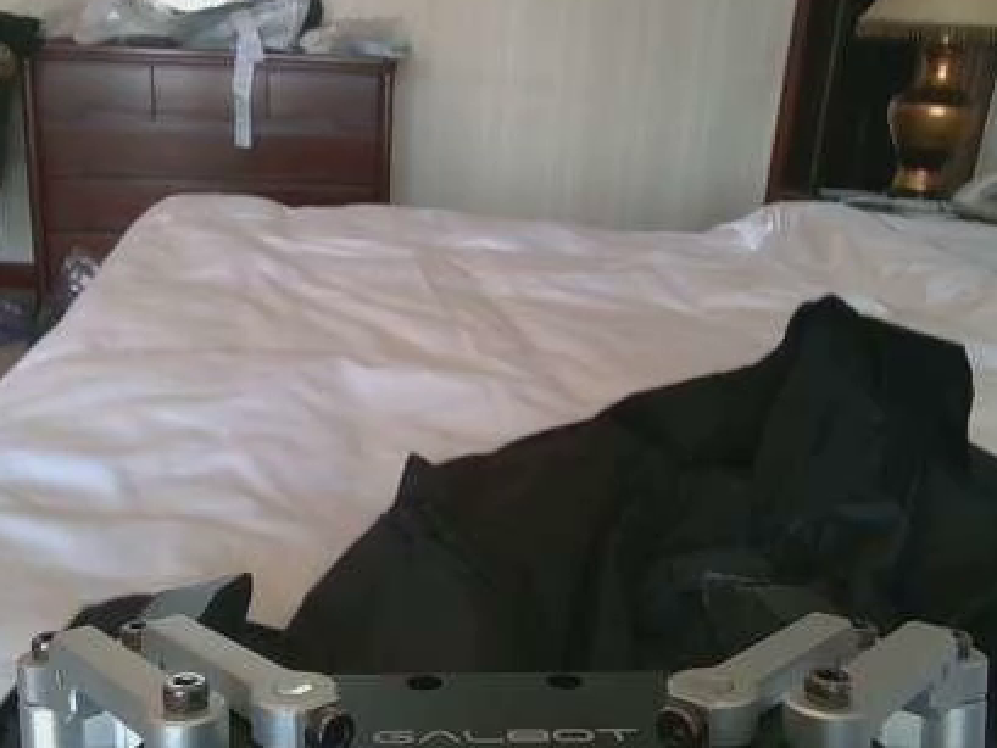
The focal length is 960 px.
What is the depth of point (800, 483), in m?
0.506
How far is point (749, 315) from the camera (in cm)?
120.2
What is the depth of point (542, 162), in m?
3.690
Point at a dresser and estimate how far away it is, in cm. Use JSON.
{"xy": [130, 120], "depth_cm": 302.2}
